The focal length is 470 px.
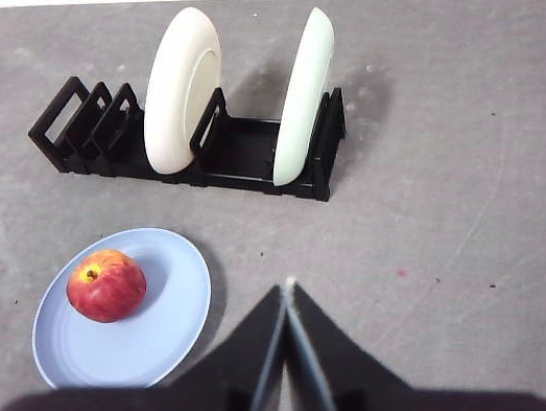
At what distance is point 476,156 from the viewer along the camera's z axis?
1.873 ft

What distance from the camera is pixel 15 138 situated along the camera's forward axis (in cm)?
76.4

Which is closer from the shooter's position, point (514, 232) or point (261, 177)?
point (514, 232)

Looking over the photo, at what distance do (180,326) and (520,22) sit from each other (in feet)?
2.112

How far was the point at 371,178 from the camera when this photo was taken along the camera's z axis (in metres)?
0.584

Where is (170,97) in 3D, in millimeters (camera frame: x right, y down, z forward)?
(-105, -110, 486)

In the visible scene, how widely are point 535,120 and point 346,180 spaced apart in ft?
0.816

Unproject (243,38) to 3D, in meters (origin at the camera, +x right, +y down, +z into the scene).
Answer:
(-0.050, -0.285, 0.807)

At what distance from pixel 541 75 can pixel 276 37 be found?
0.406 m

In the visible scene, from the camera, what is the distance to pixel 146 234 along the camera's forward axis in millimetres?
567

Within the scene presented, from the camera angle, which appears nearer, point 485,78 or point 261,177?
point 261,177

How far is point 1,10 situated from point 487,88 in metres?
1.001

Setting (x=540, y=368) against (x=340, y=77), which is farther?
(x=340, y=77)

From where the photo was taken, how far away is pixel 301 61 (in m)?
0.432

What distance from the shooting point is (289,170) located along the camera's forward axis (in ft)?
1.647

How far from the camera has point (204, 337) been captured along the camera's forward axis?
509 millimetres

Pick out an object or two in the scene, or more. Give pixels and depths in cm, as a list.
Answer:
- plate (144, 337): 51.1 cm
- rack (237, 155): 63.6 cm

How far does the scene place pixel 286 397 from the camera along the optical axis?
1.490 ft
